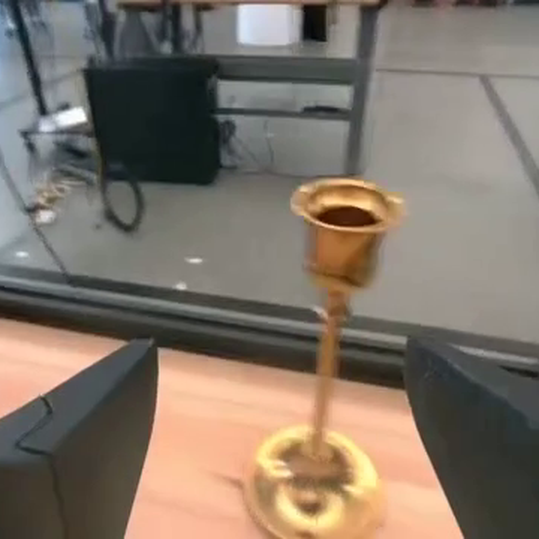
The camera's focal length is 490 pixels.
gap between jaw tips and the gold holder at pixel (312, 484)? Roughly is fine. That's about 0.16 meters.
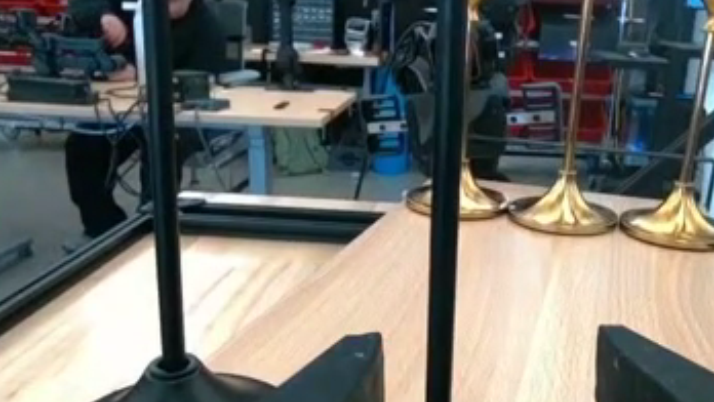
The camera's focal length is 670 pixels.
gap between jaw tips and the gold candlestick at pixel (481, 199)? Roughly is fine. That's about 0.31 meters.
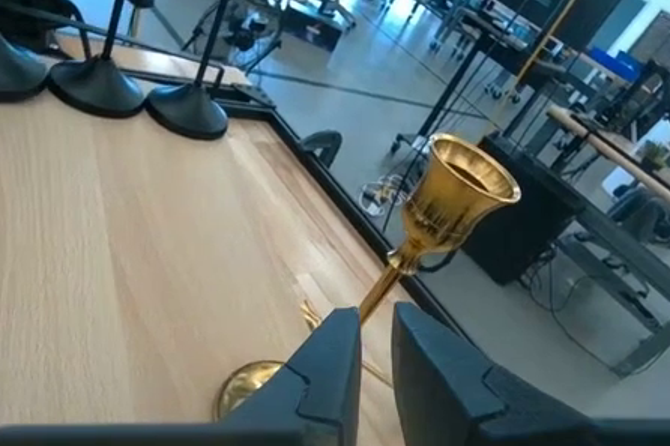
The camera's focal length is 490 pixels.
gap between jaw tips and the gold holder at pixel (467, 186)? Roughly is fine. That's about 0.06 meters.
